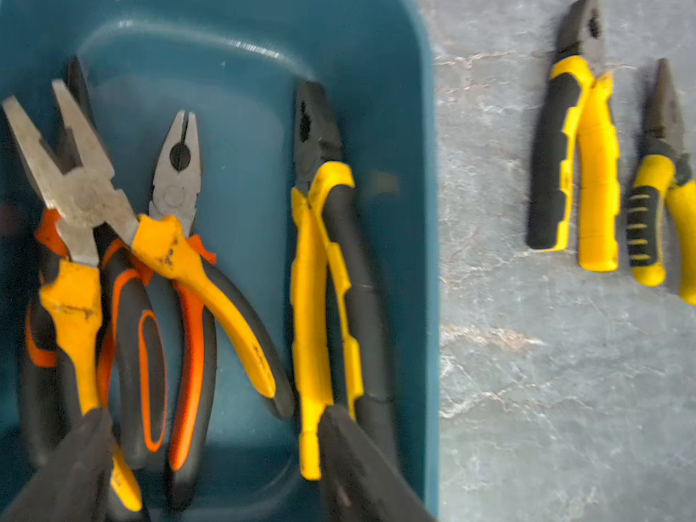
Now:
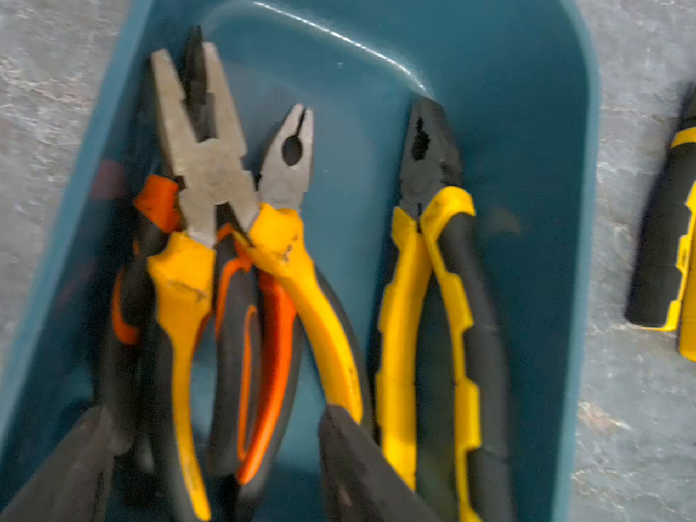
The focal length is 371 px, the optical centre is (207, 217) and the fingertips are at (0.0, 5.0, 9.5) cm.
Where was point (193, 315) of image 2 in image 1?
[85, 332]
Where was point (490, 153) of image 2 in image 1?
[365, 123]
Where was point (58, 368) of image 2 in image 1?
out of view
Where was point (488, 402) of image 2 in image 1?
[367, 353]
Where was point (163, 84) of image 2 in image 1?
[18, 129]
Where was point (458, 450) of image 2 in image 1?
[349, 400]
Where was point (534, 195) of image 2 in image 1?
[395, 157]
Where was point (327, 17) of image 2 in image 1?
[202, 23]
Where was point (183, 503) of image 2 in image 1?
[111, 499]
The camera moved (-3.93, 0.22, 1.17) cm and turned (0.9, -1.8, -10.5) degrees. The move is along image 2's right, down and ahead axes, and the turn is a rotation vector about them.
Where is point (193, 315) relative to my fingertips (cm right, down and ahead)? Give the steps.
Same point in image 1: (85, 332)
Lens distortion: small
With the camera's turn undone = (85, 332) rotated by (-0.9, 1.8, 10.5) degrees = (78, 314)
Parallax in x = 78 - 193 = -115 px
Pixels from centre = 78 - 207 = -129 px
Depth = (focal length * move right - pixels from centre * move ahead) / parallax = (371 * (-3.93) - (-129) * 1.17) / (-115) = (-1458.03 - (-150.93)) / (-115) = -1307.1 / (-115) = 11.4 cm
Right of the camera ~ -0.4 cm
Down from the camera ~ 2.8 cm
Offset = (right, down, depth) - fingertips = (-0.4, 2.8, 11.4) - (0.0, 5.0, 9.5) = (-0.4, -2.2, 1.9) cm
Is that point where the fingertips would close? no
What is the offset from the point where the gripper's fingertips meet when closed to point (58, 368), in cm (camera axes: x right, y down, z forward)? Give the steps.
Same point in image 1: out of view, so can't triangulate
Estimated depth ~ 11.7 cm
Right of the camera ~ -4.7 cm
Down from the camera ~ 4.5 cm
Offset = (right, down, depth) - fingertips = (-4.7, 4.5, 11.7) - (0.0, 5.0, 9.5) = (-4.7, -0.5, 2.2) cm
Is that point where the fingertips would close? no
